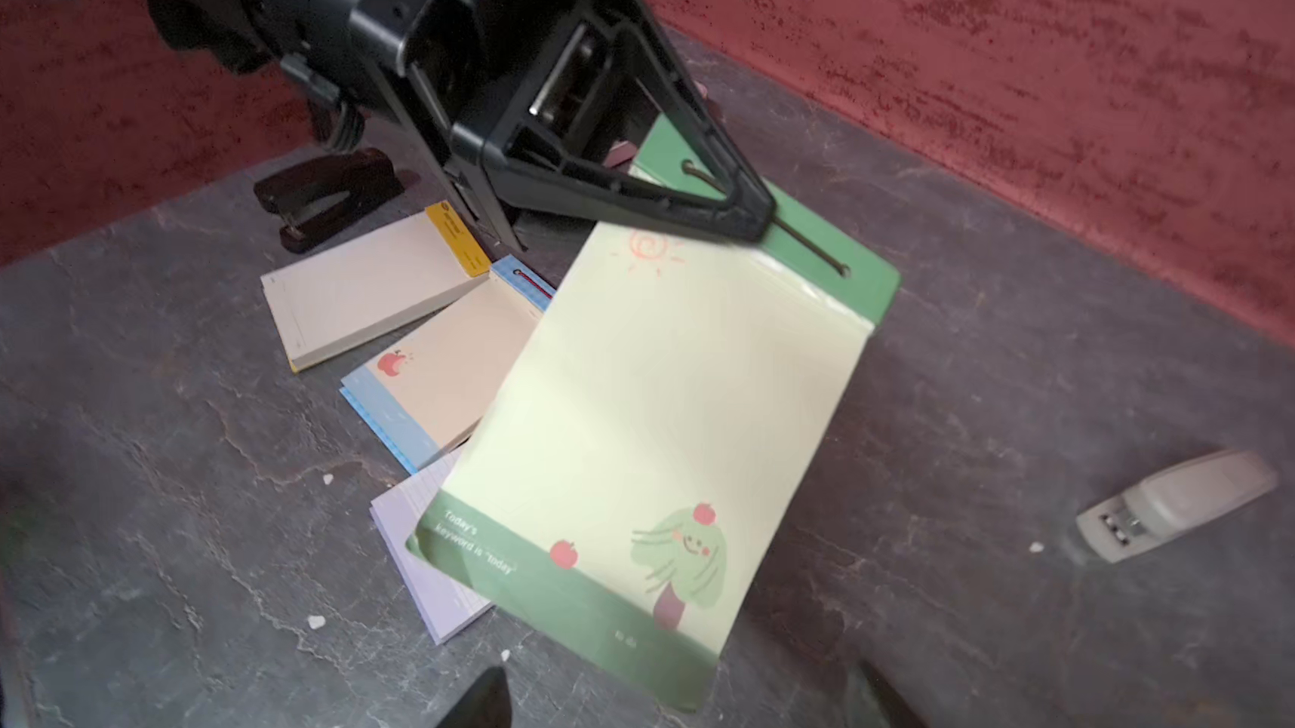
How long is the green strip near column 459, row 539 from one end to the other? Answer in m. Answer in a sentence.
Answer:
The span of the green strip near column 459, row 539 along its longest direction is 0.090 m.
